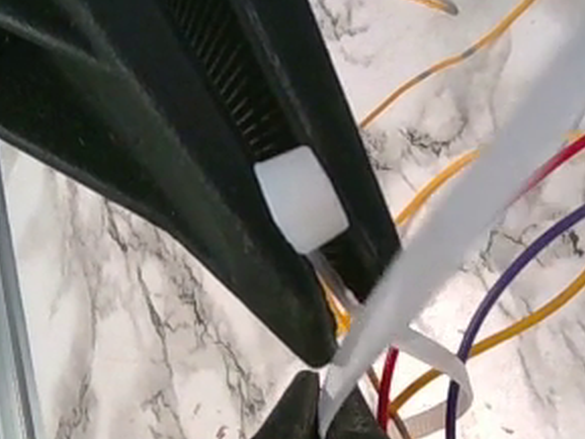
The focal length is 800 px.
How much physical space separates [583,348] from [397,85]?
0.312 ft

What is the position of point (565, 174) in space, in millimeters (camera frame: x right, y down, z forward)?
(67, -11, 193)

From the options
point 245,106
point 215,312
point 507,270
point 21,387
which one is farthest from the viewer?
point 21,387

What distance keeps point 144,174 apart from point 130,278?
211 millimetres

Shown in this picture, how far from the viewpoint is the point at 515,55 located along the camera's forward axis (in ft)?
0.69

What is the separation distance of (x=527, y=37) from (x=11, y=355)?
0.866 ft

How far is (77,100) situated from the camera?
0.11 m

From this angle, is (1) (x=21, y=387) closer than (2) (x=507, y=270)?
No

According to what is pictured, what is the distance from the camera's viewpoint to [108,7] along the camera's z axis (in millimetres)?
75

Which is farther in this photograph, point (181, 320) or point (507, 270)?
point (181, 320)

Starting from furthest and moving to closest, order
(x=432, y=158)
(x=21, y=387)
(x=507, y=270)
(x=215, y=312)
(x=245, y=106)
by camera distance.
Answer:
1. (x=21, y=387)
2. (x=215, y=312)
3. (x=432, y=158)
4. (x=507, y=270)
5. (x=245, y=106)

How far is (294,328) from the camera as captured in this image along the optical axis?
8.3cm

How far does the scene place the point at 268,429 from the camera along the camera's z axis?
0.11 meters

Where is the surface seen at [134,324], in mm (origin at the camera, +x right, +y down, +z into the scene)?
(-59, 40, 299)

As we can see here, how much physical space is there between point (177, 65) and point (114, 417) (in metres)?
0.24

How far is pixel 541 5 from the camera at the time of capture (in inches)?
8.17

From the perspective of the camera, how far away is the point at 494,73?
0.699 feet

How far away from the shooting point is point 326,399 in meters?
0.12

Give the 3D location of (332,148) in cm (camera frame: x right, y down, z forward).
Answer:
(0.4, -0.7, 8.1)

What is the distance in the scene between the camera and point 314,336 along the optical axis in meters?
0.08

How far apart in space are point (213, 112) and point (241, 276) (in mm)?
17

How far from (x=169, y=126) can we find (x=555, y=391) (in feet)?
0.46

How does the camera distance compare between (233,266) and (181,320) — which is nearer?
(233,266)
